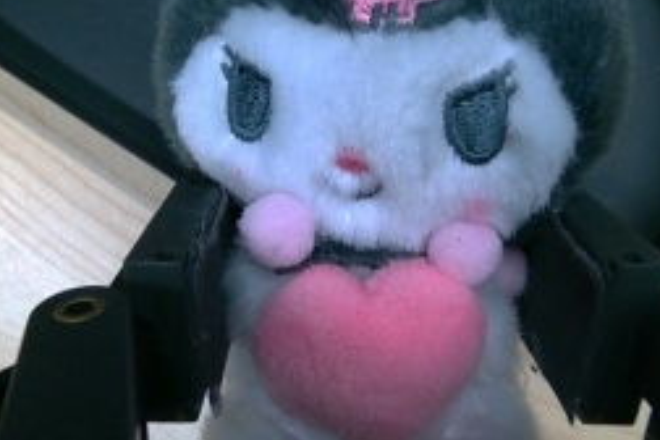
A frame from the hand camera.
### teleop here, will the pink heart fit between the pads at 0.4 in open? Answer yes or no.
No.

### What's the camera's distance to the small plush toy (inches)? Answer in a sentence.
It's roughly 3 in from the lens.

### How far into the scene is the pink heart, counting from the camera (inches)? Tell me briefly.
Roughly 3 in from the viewpoint.

